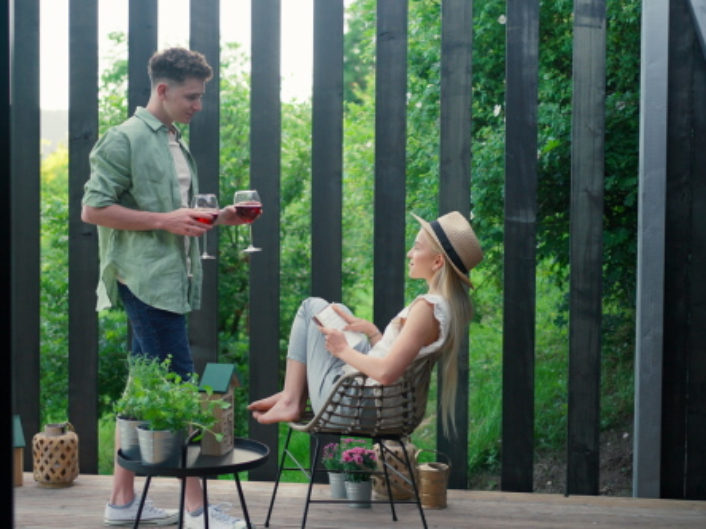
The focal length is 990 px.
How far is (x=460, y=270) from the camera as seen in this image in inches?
124

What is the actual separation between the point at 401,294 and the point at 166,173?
1018mm

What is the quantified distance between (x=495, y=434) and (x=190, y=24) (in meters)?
2.79

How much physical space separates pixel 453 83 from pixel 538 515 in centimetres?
158

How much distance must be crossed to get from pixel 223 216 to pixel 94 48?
3.48 feet

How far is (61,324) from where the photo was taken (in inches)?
217

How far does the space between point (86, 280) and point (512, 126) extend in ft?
5.69

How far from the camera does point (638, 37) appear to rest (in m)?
4.46

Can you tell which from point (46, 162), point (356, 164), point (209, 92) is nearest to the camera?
point (209, 92)

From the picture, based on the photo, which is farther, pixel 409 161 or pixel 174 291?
pixel 409 161

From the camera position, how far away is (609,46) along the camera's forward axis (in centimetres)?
452

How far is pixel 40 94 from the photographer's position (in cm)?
382

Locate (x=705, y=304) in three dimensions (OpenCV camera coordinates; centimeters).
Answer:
(129, 15, 363)

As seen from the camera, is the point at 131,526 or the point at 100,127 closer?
the point at 131,526

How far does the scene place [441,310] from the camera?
10.0ft

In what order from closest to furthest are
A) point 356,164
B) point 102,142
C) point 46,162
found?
point 102,142
point 356,164
point 46,162

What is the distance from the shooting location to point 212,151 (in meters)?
3.79

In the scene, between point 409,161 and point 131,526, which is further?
point 409,161

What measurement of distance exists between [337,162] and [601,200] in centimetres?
98

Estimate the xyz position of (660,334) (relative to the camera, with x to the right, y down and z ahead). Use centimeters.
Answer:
(111, 25, 358)

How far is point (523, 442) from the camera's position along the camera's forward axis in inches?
146

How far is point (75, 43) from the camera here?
3812 mm

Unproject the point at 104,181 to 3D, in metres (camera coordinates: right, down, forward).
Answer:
(-0.78, -0.26, 3.11)
